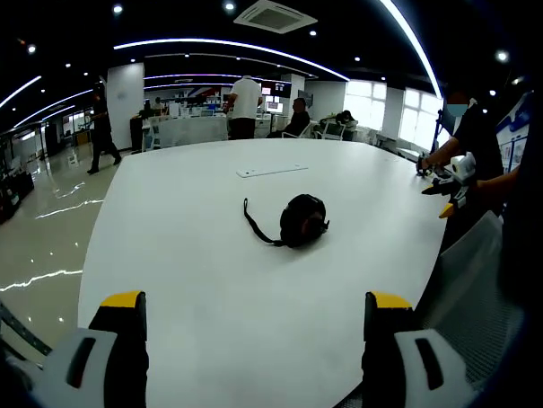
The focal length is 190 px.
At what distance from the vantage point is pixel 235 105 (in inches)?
111.07

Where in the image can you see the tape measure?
(303, 219)

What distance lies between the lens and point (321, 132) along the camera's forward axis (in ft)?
12.991

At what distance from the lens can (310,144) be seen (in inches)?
51.62

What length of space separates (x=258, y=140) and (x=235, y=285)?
1141mm

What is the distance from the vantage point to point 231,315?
8.10 inches

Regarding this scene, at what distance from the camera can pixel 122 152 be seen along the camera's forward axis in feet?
13.049

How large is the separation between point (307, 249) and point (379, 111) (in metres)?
6.399

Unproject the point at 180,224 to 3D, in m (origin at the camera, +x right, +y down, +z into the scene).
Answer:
(-0.189, 0.042, 0.361)

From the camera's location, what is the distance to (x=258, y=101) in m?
2.821

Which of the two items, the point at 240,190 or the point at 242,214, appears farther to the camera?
the point at 240,190

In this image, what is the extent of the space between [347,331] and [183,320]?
0.213m

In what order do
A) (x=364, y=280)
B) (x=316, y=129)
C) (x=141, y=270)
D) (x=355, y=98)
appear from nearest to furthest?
(x=141, y=270)
(x=364, y=280)
(x=316, y=129)
(x=355, y=98)

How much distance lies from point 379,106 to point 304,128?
371.5cm

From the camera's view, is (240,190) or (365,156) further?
(365,156)

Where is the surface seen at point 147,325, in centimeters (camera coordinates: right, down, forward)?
(-15.5, 15.4, 16.4)

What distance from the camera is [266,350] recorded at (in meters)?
0.169

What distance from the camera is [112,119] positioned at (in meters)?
3.422
